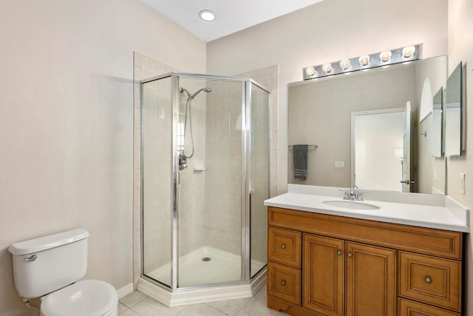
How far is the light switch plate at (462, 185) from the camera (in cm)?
136.0
